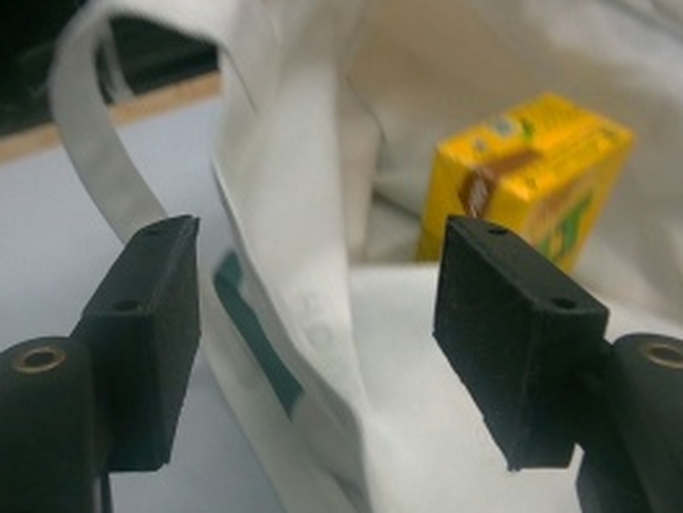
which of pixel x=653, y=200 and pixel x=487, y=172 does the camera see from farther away Pixel x=653, y=200
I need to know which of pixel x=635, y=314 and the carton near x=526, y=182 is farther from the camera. Pixel x=635, y=314
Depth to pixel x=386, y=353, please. 220 millimeters
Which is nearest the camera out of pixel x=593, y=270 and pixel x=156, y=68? Pixel x=593, y=270
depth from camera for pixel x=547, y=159 204 millimeters
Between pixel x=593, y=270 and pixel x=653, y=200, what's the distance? 40 millimeters
